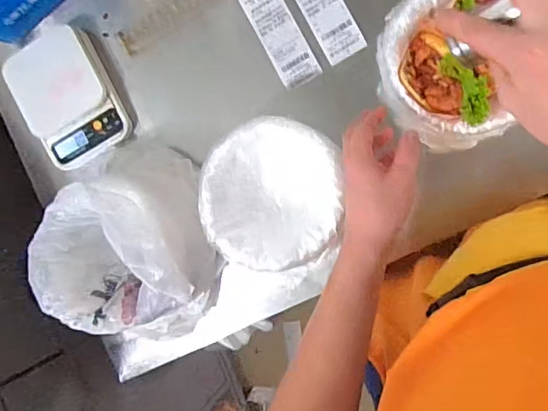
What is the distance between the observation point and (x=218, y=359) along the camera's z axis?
4.527ft

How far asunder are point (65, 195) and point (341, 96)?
1.245 feet

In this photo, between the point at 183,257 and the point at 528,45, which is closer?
the point at 528,45

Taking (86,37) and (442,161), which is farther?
(86,37)

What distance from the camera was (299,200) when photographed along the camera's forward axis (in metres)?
0.548

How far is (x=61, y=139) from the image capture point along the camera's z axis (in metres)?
0.713

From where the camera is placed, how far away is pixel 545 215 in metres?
0.478

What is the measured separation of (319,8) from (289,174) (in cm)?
24.3

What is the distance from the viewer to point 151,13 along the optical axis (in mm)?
668

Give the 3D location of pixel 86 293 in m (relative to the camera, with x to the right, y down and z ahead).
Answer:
(-0.238, 0.111, 0.648)

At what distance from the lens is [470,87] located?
1.452 feet

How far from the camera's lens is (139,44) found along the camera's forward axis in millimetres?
687

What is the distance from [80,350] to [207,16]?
697mm

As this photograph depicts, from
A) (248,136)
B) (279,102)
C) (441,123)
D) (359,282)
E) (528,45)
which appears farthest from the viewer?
(279,102)

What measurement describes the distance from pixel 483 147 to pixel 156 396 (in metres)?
0.930

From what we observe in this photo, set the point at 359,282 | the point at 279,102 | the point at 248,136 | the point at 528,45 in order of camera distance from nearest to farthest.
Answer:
the point at 528,45, the point at 359,282, the point at 248,136, the point at 279,102

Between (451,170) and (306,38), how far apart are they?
0.261 metres

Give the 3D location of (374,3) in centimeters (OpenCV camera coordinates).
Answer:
(13.5, -27.0, 61.0)

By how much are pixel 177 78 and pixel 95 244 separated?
257mm

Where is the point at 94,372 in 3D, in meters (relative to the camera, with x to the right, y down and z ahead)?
(-0.351, 0.327, 1.005)

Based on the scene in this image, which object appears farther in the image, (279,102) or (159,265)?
(279,102)

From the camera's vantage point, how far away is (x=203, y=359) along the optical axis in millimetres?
1324

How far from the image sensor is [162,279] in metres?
0.565
